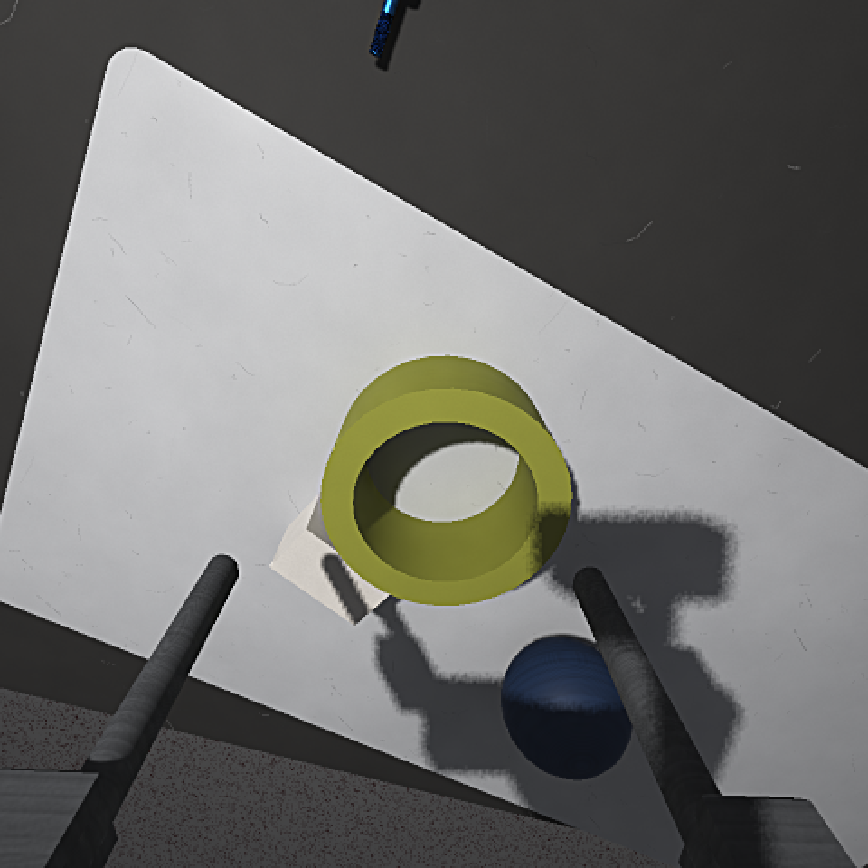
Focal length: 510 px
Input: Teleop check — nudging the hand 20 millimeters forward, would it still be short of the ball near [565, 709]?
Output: Yes
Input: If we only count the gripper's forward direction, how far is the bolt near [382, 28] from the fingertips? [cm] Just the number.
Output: 9.1
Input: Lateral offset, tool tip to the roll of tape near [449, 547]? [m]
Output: right by 0.020
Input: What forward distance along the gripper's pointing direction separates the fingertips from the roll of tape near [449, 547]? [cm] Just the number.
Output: 8.0
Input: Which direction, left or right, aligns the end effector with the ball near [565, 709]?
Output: right
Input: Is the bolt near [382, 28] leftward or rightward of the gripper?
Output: left
